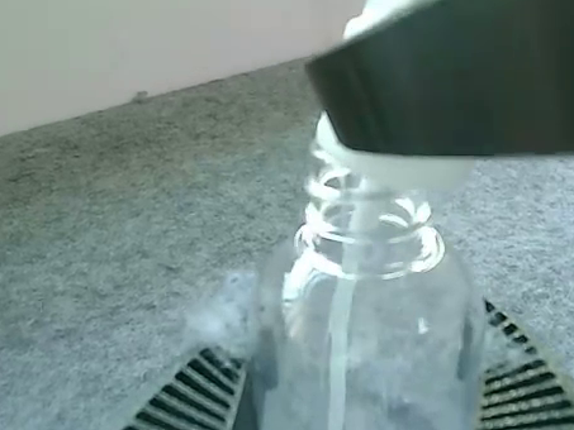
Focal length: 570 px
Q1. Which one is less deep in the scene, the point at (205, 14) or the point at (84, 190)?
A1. The point at (84, 190) is in front.

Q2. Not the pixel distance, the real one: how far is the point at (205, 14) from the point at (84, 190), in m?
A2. I'd say 0.179 metres.

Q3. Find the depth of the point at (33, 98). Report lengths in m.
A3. That's 0.422 metres.

